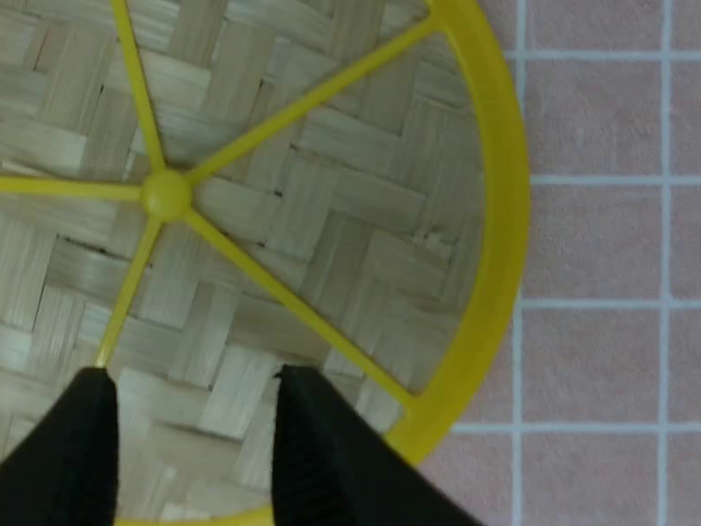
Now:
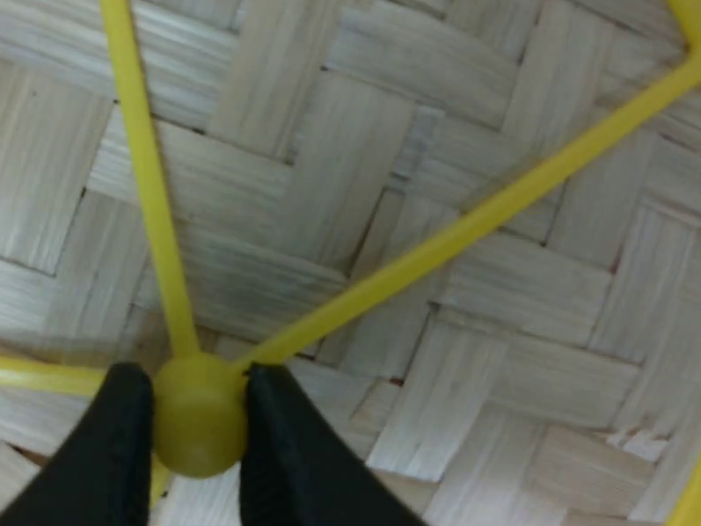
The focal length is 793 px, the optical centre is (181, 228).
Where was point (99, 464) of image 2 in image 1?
on the gripper
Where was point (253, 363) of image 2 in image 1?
on the gripper
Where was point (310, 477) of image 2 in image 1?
on the gripper
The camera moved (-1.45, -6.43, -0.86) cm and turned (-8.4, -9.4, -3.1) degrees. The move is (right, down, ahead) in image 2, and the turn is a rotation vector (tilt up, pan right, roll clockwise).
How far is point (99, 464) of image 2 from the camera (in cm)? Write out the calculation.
Same point in image 1: it moves with the camera, so can't triangulate
Depth by eye ≈ 8.6 cm
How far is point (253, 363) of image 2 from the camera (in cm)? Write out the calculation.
Same point in image 1: it moves with the camera, so can't triangulate
Depth by eye ≈ 11.7 cm
